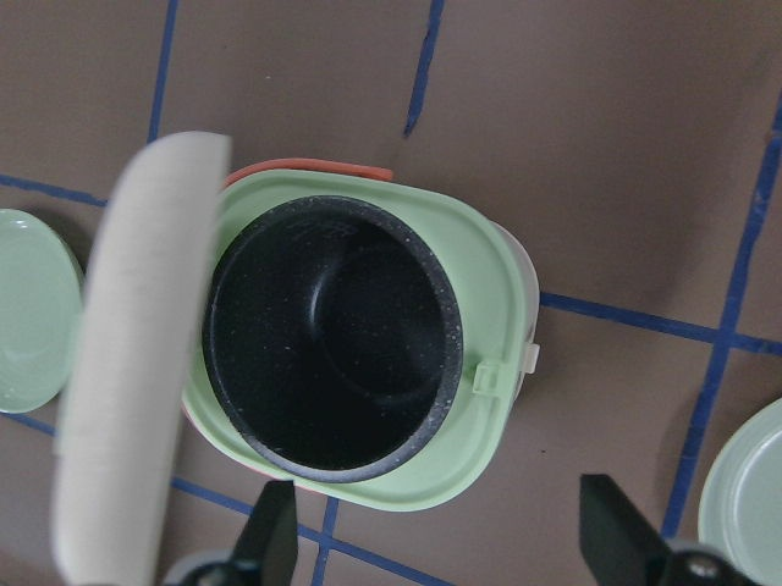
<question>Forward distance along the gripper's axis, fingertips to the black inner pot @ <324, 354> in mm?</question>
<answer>232mm.</answer>
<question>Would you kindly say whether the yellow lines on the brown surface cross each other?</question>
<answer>They cross, but they're blue, not yellow.</answer>
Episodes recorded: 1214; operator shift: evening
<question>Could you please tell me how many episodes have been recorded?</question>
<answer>1214 episodes have been recorded.</answer>
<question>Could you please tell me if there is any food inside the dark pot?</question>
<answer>No, the dark pot is empty.</answer>
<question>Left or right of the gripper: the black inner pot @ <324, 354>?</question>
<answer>Left.</answer>
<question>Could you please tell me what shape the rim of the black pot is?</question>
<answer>Round</answer>
